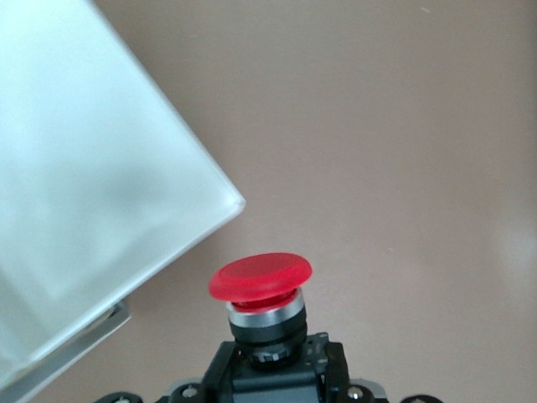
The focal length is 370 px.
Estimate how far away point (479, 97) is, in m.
0.500
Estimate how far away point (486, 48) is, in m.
0.503
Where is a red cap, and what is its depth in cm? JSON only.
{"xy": [258, 282], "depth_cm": 13.9}
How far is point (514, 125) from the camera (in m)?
0.508
